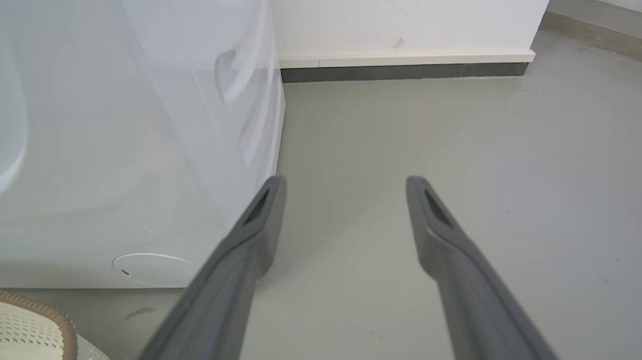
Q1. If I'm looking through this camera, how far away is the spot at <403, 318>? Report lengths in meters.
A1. 0.443 m

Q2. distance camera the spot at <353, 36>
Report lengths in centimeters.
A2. 77.4 cm

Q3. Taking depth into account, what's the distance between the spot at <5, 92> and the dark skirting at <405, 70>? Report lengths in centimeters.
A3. 80.5 cm

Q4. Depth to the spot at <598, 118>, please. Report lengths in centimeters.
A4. 70.1 cm

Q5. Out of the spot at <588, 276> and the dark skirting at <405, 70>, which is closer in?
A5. the spot at <588, 276>

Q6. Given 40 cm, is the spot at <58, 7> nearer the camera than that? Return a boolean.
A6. true

